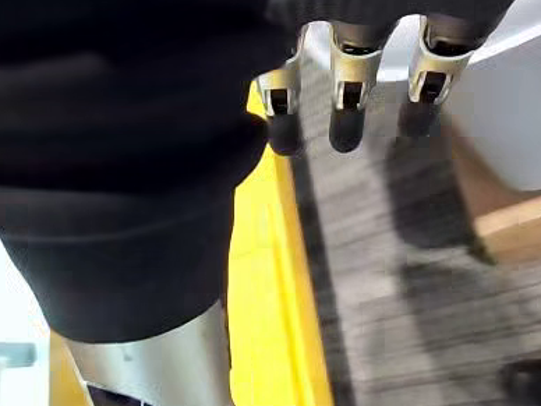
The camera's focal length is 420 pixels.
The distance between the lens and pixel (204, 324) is 6.5 cm.
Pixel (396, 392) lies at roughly 58.3 cm from the camera.
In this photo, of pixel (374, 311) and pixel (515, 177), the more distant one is pixel (374, 311).
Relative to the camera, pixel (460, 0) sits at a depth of 6.9 cm.
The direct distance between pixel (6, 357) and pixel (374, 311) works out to 82.9 cm.
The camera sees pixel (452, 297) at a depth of 57.8 cm.
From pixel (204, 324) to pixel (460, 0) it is 6.5 cm.
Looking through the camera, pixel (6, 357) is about 94.2 cm away.
